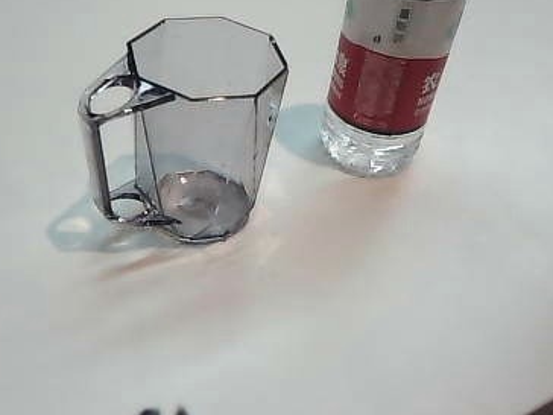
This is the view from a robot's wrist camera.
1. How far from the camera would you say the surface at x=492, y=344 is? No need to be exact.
roughly 365 millimeters
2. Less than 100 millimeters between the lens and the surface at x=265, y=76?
no
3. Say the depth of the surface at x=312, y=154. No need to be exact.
roughly 461 millimeters
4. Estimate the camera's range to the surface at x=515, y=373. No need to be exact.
roughly 354 millimeters
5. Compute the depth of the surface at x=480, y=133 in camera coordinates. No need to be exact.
roughly 500 millimeters
